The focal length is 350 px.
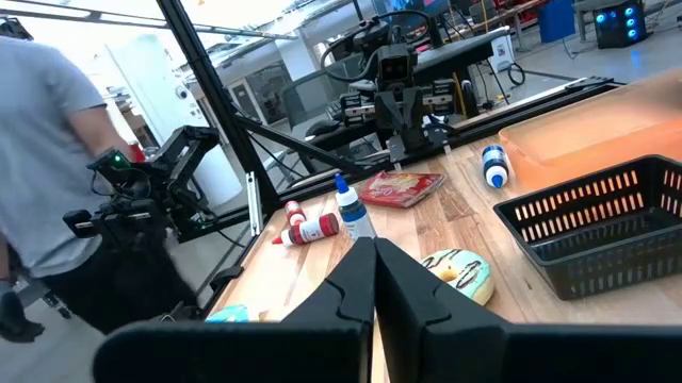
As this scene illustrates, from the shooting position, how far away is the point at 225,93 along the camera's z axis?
0.74 metres

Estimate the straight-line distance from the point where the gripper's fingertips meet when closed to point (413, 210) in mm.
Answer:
450

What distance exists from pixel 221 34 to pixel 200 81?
14.610ft

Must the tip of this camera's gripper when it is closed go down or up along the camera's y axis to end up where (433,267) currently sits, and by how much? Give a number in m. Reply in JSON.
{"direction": "down", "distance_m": 0.057}

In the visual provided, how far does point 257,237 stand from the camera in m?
0.72

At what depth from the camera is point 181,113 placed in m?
4.58

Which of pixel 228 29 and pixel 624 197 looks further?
pixel 228 29

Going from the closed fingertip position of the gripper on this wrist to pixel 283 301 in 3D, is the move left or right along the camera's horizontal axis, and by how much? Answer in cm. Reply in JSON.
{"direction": "left", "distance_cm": 8.7}

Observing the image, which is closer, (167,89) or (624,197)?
(624,197)

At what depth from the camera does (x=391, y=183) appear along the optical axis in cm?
64.8

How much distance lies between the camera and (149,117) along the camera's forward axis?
4321 millimetres

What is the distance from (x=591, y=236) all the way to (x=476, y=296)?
0.463 feet

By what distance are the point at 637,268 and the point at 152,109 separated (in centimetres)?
498.8

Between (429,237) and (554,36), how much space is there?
598.7 cm

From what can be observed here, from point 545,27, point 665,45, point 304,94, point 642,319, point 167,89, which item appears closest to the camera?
point 642,319

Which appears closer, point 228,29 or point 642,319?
point 642,319

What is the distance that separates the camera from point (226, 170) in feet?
16.52

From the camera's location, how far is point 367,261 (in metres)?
0.09

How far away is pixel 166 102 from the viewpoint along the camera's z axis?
4448 mm

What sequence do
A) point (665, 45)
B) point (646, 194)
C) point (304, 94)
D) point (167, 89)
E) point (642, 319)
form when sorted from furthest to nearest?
1. point (167, 89)
2. point (665, 45)
3. point (304, 94)
4. point (646, 194)
5. point (642, 319)

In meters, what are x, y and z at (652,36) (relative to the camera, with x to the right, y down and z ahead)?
(3.625, -1.833, 4.009)

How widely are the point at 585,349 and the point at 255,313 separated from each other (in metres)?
0.47

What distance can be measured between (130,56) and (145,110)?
2.083 ft

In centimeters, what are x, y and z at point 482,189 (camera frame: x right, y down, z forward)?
(20.9, -0.5, 51.6)

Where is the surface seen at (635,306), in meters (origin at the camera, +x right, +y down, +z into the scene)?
(0.221, 0.086, 0.258)

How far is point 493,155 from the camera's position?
1.717 feet

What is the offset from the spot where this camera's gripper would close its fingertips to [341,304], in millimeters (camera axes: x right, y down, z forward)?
(-11, 2, -44)
